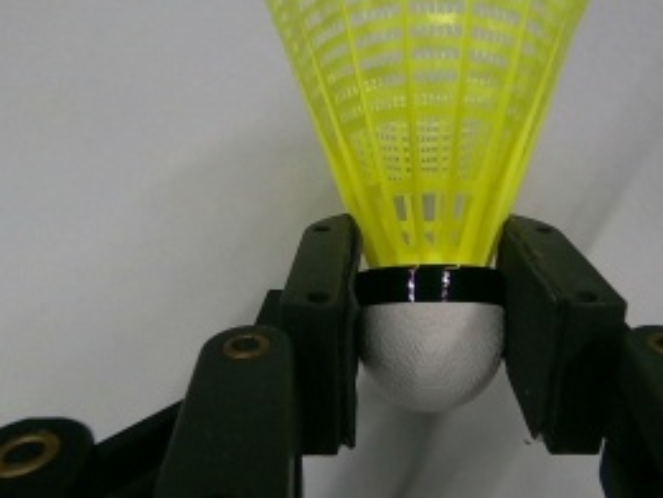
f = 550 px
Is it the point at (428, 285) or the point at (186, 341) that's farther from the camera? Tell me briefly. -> The point at (186, 341) is the more distant one.
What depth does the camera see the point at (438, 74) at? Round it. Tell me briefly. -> Roughly 8 cm from the viewpoint.
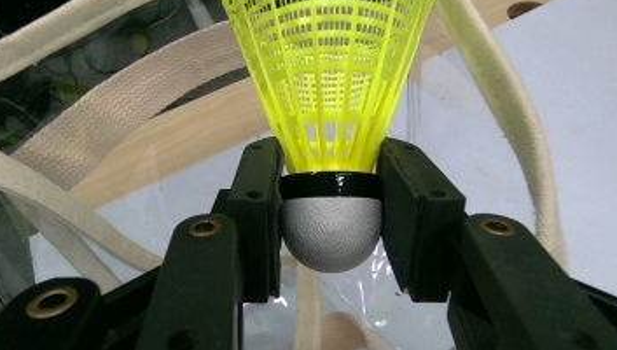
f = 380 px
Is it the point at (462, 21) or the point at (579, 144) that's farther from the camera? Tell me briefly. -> The point at (579, 144) is the more distant one.
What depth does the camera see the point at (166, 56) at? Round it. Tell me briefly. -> Roughly 18 cm from the viewpoint.
